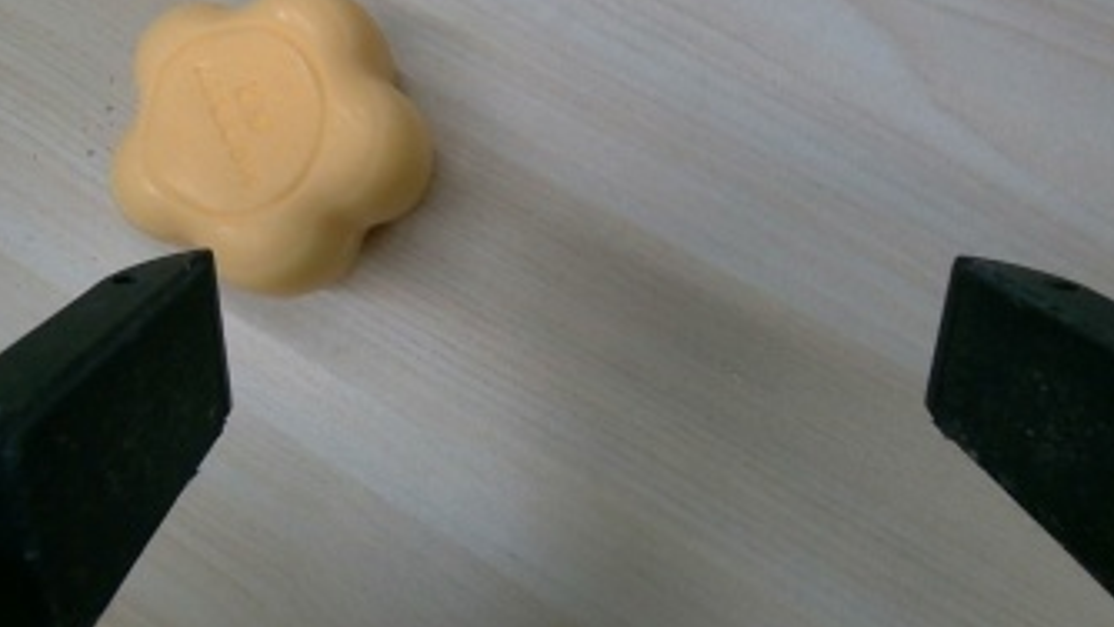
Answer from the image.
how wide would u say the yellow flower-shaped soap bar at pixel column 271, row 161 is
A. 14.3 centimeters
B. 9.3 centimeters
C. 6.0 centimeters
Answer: C
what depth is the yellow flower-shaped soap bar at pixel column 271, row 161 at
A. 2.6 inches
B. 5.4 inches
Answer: B
